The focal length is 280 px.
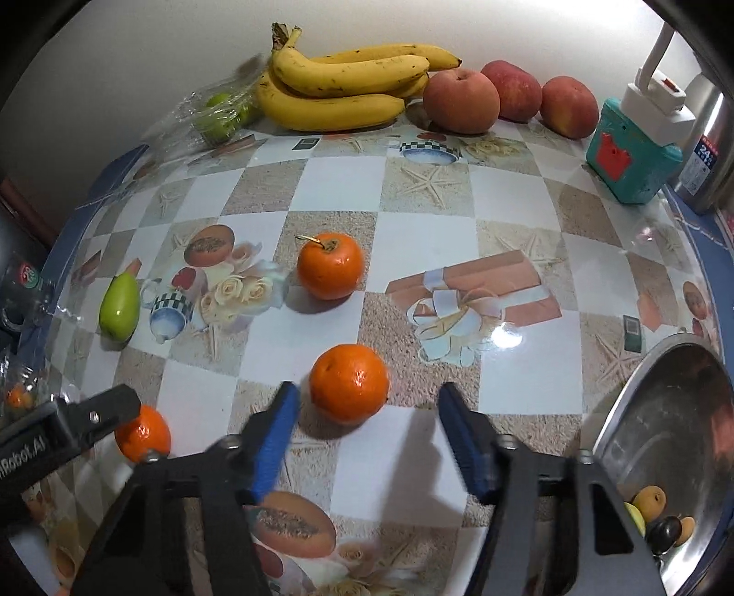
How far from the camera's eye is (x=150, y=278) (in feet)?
0.638

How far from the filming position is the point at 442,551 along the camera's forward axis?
0.101m

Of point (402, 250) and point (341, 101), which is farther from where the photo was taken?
point (341, 101)

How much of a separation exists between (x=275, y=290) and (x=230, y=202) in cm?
10.8

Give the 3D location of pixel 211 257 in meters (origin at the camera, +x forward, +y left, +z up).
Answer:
(0.190, 0.118, 0.044)

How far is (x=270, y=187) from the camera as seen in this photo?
20.8 centimetres

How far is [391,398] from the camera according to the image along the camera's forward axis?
137 mm

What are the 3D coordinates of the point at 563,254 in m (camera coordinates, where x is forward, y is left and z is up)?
(0.153, -0.134, 0.041)

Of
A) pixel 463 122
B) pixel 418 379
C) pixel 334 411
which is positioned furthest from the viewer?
pixel 463 122

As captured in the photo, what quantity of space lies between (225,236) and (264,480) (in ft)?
0.614

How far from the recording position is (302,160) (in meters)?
0.217

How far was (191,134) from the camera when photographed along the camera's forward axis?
0.824ft

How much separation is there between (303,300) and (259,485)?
115 mm

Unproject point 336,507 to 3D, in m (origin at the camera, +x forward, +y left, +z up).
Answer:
(0.117, 0.015, -0.097)

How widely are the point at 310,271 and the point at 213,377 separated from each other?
0.297 ft

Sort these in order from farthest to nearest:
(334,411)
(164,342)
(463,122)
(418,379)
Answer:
1. (463,122)
2. (164,342)
3. (418,379)
4. (334,411)

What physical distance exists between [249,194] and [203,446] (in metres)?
0.196

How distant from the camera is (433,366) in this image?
0.141m

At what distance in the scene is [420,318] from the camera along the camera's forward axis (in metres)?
0.151

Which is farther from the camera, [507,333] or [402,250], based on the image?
[402,250]

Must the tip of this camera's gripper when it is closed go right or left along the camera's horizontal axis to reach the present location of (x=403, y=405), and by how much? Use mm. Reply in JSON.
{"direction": "right", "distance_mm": 18}

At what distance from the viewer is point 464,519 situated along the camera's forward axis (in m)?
0.107

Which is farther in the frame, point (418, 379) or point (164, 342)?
point (164, 342)

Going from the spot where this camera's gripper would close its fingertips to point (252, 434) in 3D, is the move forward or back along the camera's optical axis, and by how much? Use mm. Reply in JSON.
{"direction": "back", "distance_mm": 50}

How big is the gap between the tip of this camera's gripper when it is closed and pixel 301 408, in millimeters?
39

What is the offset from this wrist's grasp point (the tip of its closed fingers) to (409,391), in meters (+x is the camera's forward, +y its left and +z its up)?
(0.008, -0.021, -0.002)

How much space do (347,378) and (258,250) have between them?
12.3 centimetres
